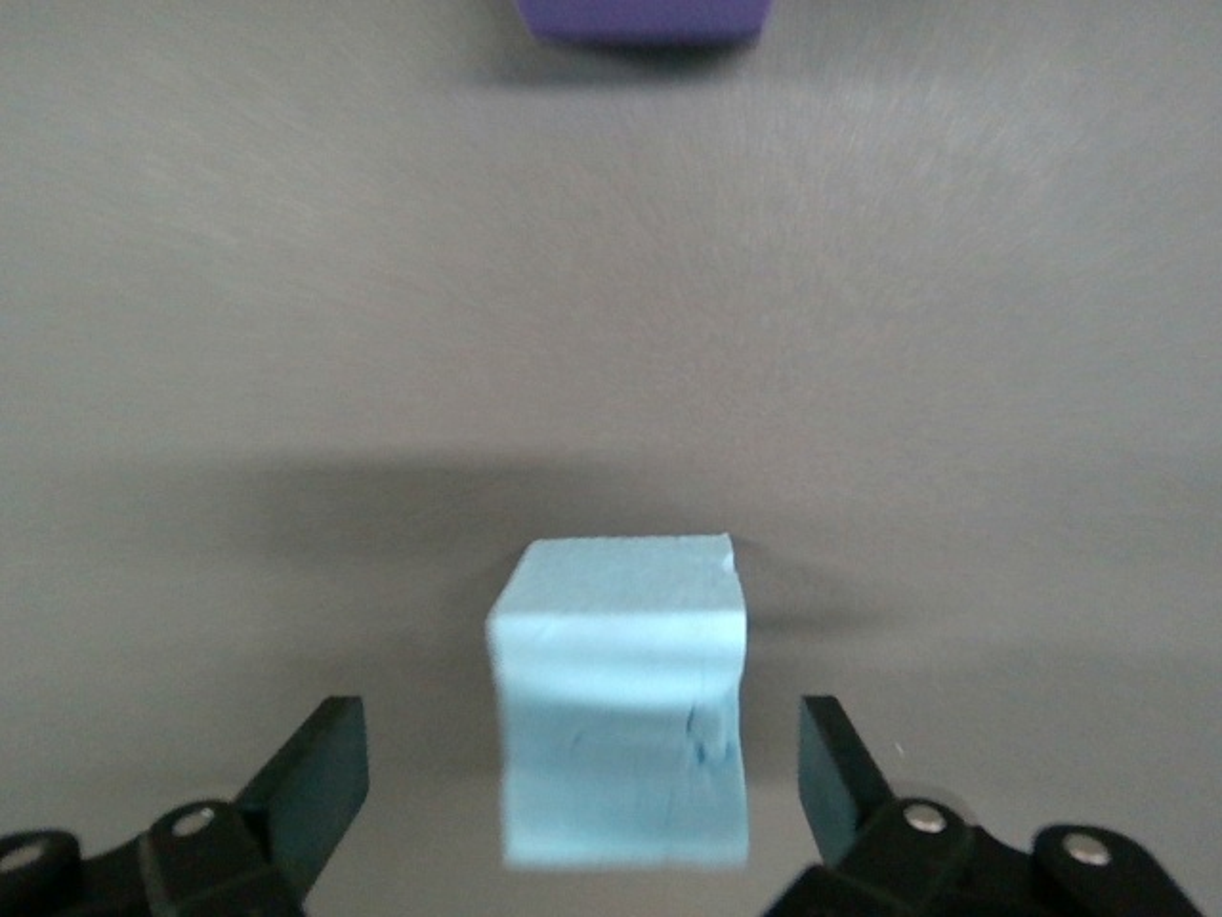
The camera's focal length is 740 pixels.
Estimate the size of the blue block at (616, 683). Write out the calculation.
Actual span: about 8.2 cm
Edge pixels: (615, 540), (618, 865)
Span in the image = sqrt((618 - 615)^2 + (865 - 540)^2) = 325 px
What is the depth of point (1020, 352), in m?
0.21
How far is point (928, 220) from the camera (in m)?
0.20
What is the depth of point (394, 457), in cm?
22.1
